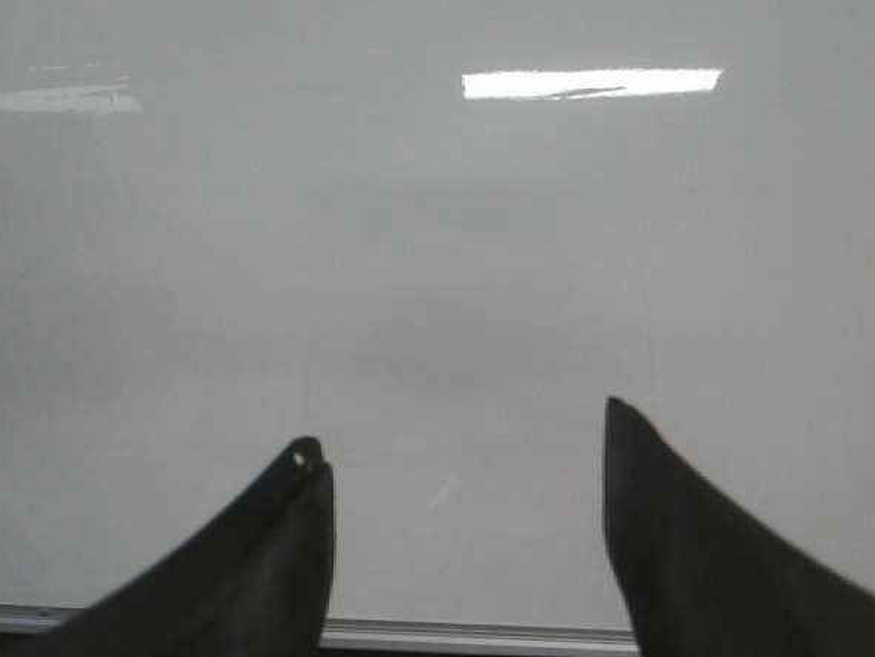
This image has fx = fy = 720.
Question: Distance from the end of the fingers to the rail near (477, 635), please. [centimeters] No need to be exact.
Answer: 34 cm.

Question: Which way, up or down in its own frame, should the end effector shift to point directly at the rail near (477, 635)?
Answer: Down.

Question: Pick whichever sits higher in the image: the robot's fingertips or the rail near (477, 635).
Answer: The robot's fingertips.

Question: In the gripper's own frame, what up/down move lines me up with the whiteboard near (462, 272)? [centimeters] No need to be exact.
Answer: 5 cm down.

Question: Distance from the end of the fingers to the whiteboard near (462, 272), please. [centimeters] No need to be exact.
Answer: 26 cm.

